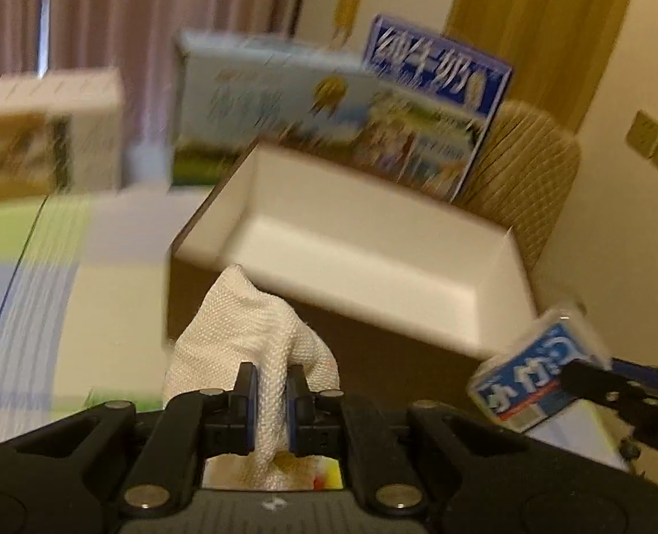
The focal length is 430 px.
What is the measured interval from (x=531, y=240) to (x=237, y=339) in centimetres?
109.2

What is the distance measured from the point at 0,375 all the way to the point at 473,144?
0.708m

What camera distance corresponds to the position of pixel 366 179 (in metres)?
0.517

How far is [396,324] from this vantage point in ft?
1.049

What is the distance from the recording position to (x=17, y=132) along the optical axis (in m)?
0.393

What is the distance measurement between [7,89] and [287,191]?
1.326ft

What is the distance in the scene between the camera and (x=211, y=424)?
0.297 ft

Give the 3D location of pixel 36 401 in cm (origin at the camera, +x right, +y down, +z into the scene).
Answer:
(-24.4, 11.5, 29.1)

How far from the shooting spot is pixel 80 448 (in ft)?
0.213

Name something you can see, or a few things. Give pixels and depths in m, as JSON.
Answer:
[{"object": "white knitted cloth", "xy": [245, 330], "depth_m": 0.141}, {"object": "white carton", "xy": [55, 134], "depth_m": 0.423}, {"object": "checked tablecloth", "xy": [14, 278], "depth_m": 0.371}, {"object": "brown box", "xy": [366, 249], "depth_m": 0.578}]

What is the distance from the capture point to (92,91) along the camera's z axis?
45.1 cm

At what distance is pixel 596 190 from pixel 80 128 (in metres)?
1.095

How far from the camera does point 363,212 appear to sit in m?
0.546

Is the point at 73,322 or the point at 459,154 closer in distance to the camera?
the point at 73,322

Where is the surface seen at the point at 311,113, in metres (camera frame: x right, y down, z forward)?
(-0.021, -0.214, 0.576)

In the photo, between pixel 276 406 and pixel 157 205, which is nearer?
pixel 276 406

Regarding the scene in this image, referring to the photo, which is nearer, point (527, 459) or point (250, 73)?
point (527, 459)

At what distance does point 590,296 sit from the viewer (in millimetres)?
958
